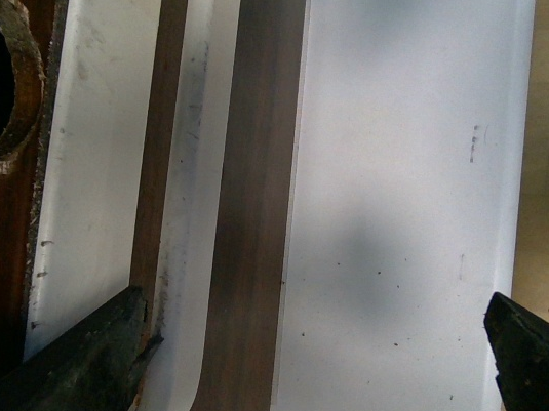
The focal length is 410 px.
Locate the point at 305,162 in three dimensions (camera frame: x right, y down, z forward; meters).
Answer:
(0.019, -0.026, 0.253)

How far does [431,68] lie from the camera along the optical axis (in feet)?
0.771

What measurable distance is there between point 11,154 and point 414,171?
0.197 m

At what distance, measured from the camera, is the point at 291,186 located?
0.253 metres

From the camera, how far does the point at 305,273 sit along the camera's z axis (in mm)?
244

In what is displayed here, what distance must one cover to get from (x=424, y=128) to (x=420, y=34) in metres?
0.056

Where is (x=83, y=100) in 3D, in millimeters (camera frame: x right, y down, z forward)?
(-44, -24, 96)

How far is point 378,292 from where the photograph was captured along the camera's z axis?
22.9 cm

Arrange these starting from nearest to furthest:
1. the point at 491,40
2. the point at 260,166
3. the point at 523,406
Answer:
the point at 523,406 < the point at 260,166 < the point at 491,40

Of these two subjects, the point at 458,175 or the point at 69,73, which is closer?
the point at 69,73

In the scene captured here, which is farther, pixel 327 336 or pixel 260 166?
pixel 327 336

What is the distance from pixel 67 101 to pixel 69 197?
0.070ft

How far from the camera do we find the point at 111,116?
103 mm

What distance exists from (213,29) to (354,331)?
0.187 meters

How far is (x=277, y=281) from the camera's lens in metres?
0.241

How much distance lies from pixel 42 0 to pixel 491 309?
0.124 meters

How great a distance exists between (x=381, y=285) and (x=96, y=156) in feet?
0.575

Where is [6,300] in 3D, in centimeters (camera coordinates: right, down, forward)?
(-5.7, 2.0, 8.5)

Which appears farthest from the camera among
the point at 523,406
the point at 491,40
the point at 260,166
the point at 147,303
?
the point at 491,40

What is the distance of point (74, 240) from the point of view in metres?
0.094

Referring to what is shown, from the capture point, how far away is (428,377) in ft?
0.704

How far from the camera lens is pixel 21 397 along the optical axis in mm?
63
